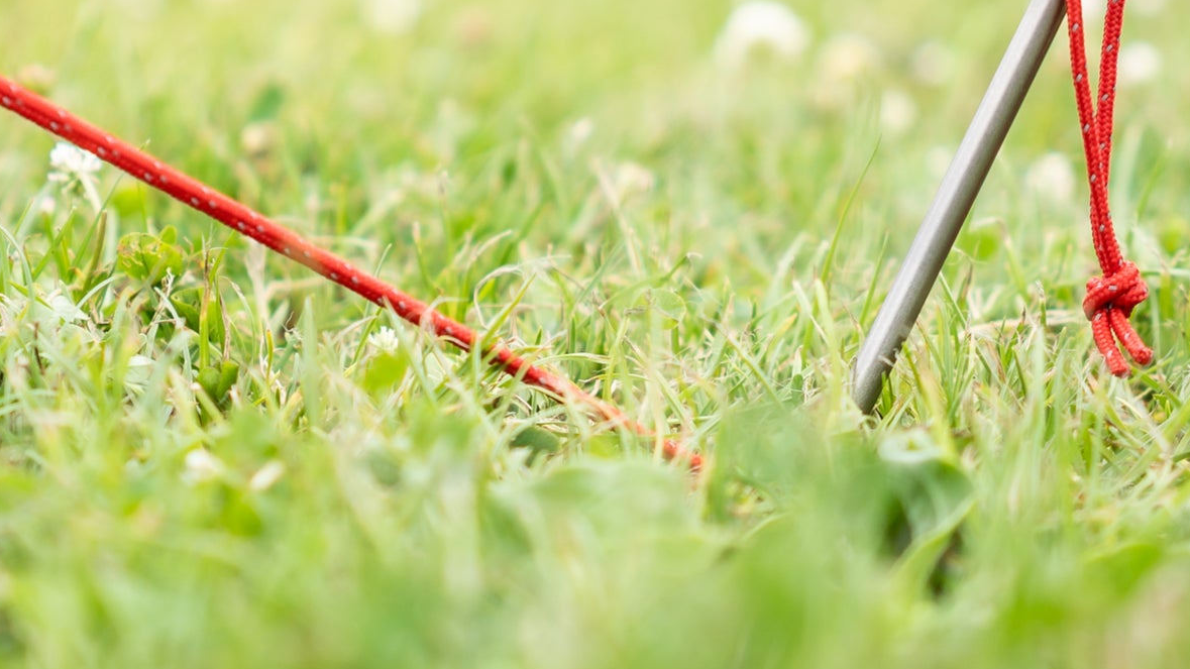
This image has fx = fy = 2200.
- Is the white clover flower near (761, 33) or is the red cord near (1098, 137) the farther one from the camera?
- My answer is the white clover flower.
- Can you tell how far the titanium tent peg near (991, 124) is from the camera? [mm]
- Around 282 mm.
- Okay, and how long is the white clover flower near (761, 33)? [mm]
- Roughly 21 mm at its longest.
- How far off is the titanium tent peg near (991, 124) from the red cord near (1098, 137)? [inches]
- That's roughly 0.6 in.
